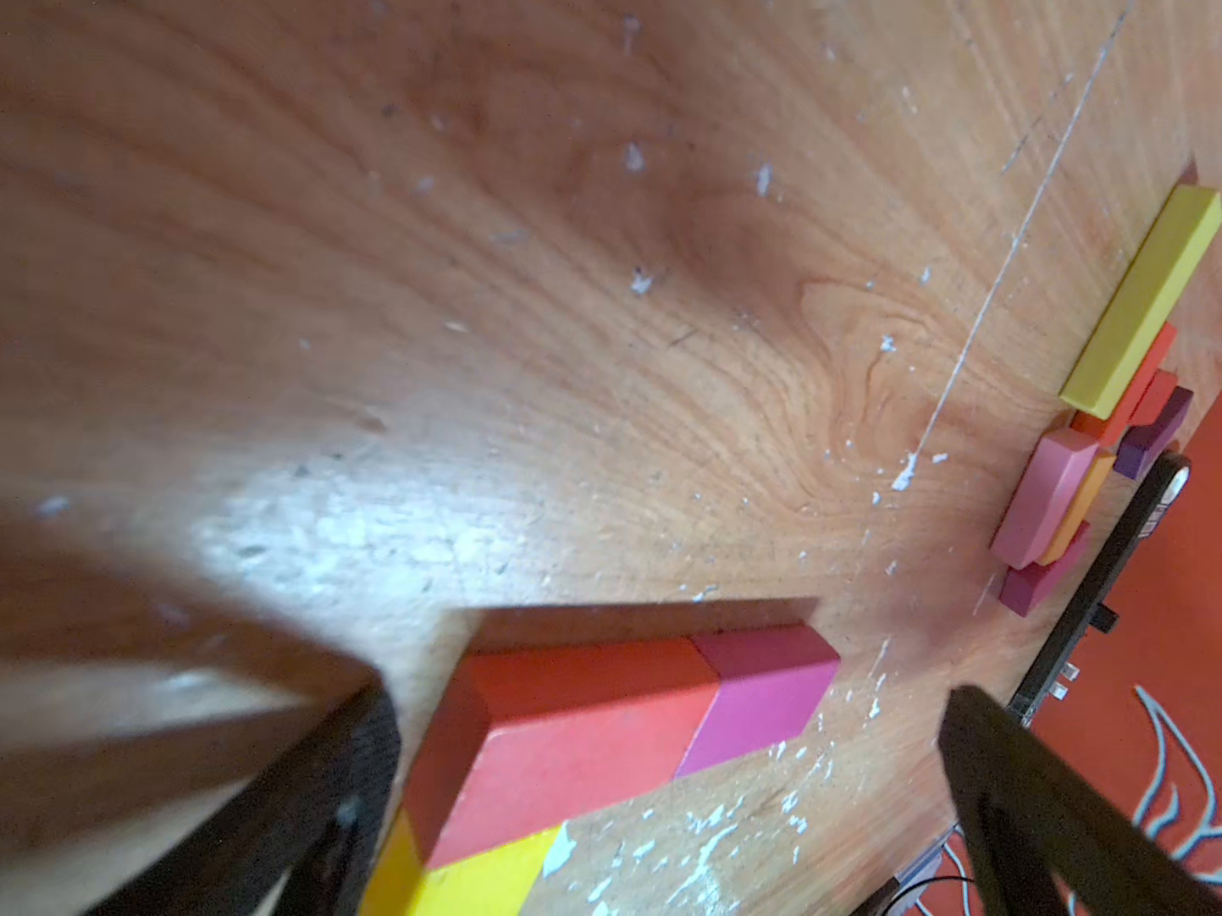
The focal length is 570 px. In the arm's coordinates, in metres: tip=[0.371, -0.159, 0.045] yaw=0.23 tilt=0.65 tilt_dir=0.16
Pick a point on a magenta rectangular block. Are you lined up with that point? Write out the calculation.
Magenta rectangular block: pixel (1066, 452)
Where the gripper would land, going straight down: (579, 604)
Gap right in the picture ≈ 0.225 m
Gap up in the picture ≈ -0.051 m (as if seen from straight overhead; perspective puts the point's pixel above the landing spot)
Picture right, in the arm's axes = (cos(yaw), sin(yaw)) = (cos(0.23), sin(0.23)) = (0.974, 0.228)
Picture up, in the arm's axes = (-sin(yaw), cos(yaw)) = (-0.228, 0.974)
Move = gap right × picture right + gap up × picture up = 0.225 × (0.974, 0.228) + (-0.051) × (-0.228, 0.974) = (0.231, 0.002) m
Goal = tip + move = (0.371, -0.159) + (0.231, 0.002) = (0.602, -0.157) m
Length of the move = √(0.231² + 0.002²) = 0.231 m
Lined up (within 0.02 m)? 0.231 ≥ 0.02, so no
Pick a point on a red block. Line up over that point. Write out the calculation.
Red block: pixel (563, 731)
Where the gripper would land, going straight down: (579, 604)
Gap right in the picture ≈ -0.011 m
Gap up in the picture ≈ -0.010 m
Picture right, in the arm's axes = (cos(yaw), sin(yaw)) = (cos(0.23), sin(0.23)) = (0.974, 0.228)
Picture up, in the arm's axes = (-sin(yaw), cos(yaw)) = (-0.228, 0.974)
Move = gap right × picture right + gap up × picture up = -0.011 × (0.974, 0.228) + (-0.010) × (-0.228, 0.974) = (-0.008, -0.012) m
Goal = tip + move = (0.371, -0.159) + (-0.008, -0.012) = (0.363, -0.171) m
Length of the move = √((-0.008)² + (-0.012)²) = 0.014 m
Already lined up (within 0.02 m)? 0.014 < 0.02, so yes
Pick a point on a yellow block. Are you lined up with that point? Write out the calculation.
Yellow block: pixel (1190, 219)
Where the gripper would land, going straight down: (579, 604)
Gap right in the picture ≈ 0.264 m
Gap up in the picture ≈ 0.036 m
Picture right, in the arm's axes = (cos(yaw), sin(yaw)) = (cos(0.23), sin(0.23)) = (0.974, 0.228)
Picture up, in the arm's axes = (-sin(yaw), cos(yaw)) = (-0.228, 0.974)
Move = gap right × picture right + gap up × picture up = 0.264 × (0.974, 0.228) + 0.036 × (-0.228, 0.974) = (0.249, 0.095) m
Goal = tip + move = (0.371, -0.159) + (0.249, 0.095) = (0.620, -0.064) m
Length of the move = √(0.249² + 0.095²) = 0.267 m
Lined up (within 0.02 m)? 0.267 ≥ 0.02, so no
